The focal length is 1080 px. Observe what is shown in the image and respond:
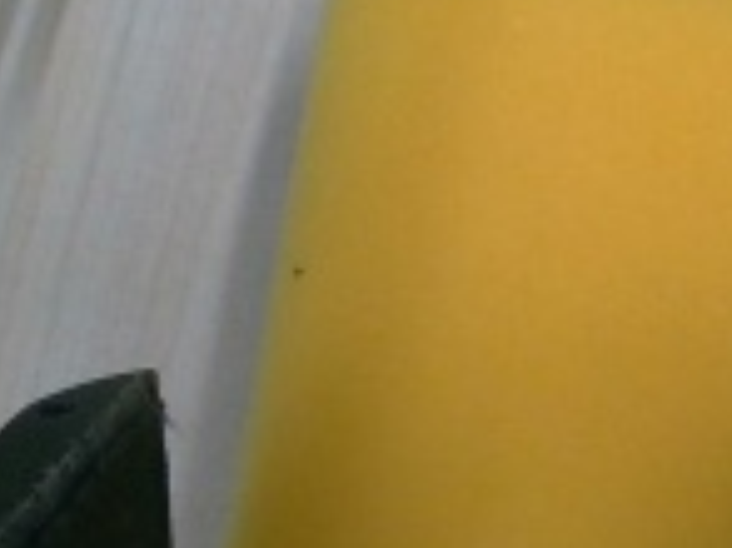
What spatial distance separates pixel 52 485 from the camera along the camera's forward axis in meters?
0.08

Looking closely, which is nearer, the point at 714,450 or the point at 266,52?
the point at 714,450

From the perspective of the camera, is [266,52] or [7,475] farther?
[266,52]

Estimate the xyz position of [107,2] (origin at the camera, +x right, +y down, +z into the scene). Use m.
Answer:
(-0.038, -0.040, 0.171)

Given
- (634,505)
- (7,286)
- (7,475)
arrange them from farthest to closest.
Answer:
(7,286) > (634,505) > (7,475)

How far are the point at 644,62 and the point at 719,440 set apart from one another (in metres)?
0.04

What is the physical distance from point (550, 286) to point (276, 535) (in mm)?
40

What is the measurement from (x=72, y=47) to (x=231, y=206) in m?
0.04

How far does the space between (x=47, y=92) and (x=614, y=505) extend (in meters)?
0.11

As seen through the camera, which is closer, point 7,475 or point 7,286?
point 7,475

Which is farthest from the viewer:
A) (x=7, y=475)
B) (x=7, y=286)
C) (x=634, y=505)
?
(x=7, y=286)

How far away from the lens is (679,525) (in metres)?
0.11

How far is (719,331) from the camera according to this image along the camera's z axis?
11.5 cm

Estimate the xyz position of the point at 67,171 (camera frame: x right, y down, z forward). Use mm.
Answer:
(-43, -15, 166)

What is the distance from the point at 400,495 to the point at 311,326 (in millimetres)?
21

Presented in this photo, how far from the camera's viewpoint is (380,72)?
127 mm

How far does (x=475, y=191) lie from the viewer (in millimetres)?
122

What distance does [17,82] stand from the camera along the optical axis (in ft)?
0.56

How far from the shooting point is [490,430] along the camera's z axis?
116 mm

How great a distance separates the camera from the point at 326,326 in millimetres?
121

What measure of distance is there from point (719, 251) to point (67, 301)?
0.307 feet

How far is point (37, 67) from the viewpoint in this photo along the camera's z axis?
0.558 ft

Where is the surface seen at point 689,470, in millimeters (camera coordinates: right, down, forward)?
(35, 21, 112)
